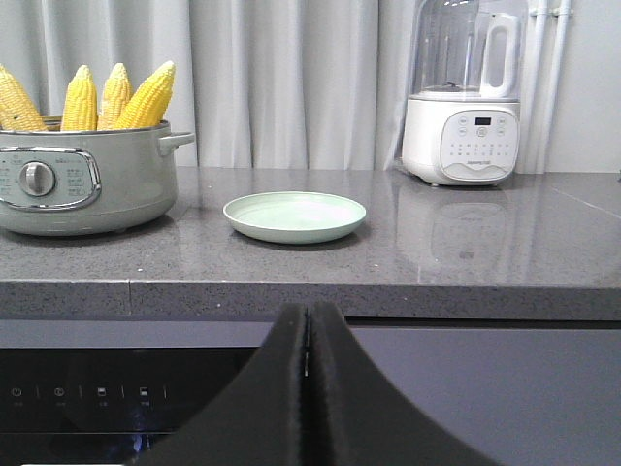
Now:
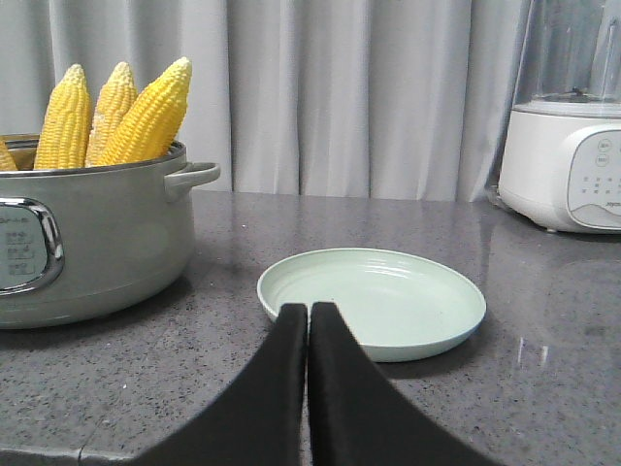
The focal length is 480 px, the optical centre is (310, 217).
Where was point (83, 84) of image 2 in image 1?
[91, 80]
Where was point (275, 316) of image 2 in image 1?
[238, 223]
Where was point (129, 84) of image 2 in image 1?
[125, 79]
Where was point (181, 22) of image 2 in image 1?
[153, 31]
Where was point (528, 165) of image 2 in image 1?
[417, 138]
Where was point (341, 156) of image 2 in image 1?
[284, 137]
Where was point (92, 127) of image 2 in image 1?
[100, 110]
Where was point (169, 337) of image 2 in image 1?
[167, 239]
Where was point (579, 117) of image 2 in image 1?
[450, 102]
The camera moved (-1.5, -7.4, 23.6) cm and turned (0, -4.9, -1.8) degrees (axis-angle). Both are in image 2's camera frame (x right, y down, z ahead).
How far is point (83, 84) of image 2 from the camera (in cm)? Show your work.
Same point in image 1: (91, 80)
Lens distortion: small
With the camera's turn undone = (91, 80) rotated by (0, 4.9, 1.8) degrees = (143, 79)
Disparity in x = 143 − 83 = 60 px
Pixels from centre = 143 − 310 = -167 px
Depth = (focal length × move right − pixels from centre × move ahead) / disparity = (480 × (-1.5) − (-167) × 23.6) / 60 = (-720 − (-3941.2)) / 60 = 3221.2 / 60 = 53.7 cm
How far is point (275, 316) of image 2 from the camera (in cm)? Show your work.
Same point in image 1: (238, 223)
Lens distortion: small
With the camera's turn undone = (238, 223) rotated by (0, 4.9, 1.8) degrees = (279, 221)
Disparity in y = 221 − 316 = -95 px
Pixels from centre = 221 − 217 = 4 px
Depth = (focal length × move down − pixels from centre × move ahead) / disparity = (480 × (-7.4) − 4 × 23.6) / (-95) = (-3552 − 94.4) / (-95) = -3646.4 / (-95) = 38.4 cm
